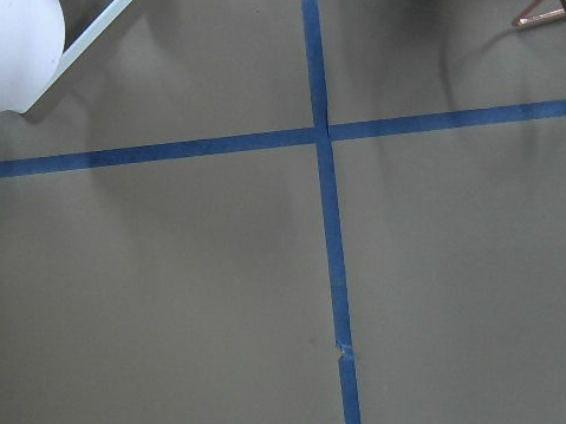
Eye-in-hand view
How far from the camera would you say the point at x=39, y=79 is?
Answer: Estimated at 0.250 meters.
How far from the camera would you say the point at x=66, y=36 is?
Answer: Estimated at 0.338 meters.
How far from the camera would you say the point at x=192, y=325 is?
Answer: Estimated at 0.341 meters.
How far from the camera would you say the point at x=85, y=162 is?
Answer: Estimated at 0.339 meters.
How far from the camera would you say the point at x=325, y=189 is?
Answer: Estimated at 0.339 meters.
